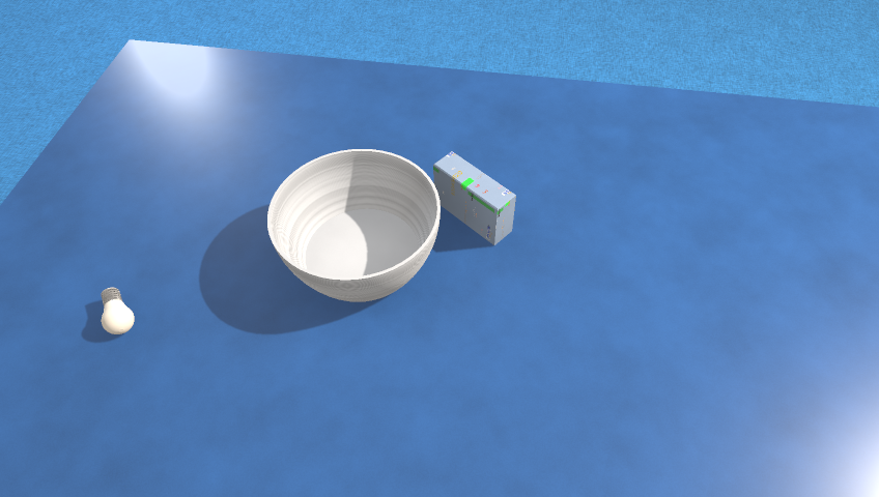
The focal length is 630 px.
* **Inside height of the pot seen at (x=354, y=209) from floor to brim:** 4.7 centimeters
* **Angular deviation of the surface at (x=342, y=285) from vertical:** 5°
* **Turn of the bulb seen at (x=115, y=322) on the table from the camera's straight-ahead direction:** 28°
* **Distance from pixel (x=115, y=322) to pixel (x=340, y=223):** 16.7 centimeters
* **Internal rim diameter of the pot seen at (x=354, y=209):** 11.2 centimeters
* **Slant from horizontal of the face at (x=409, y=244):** 0°
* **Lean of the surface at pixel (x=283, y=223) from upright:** 14°
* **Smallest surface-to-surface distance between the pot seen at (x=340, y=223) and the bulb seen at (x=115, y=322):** 10.6 centimeters
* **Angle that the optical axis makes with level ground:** 53°
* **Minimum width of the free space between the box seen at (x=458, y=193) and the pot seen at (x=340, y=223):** 1.6 centimeters
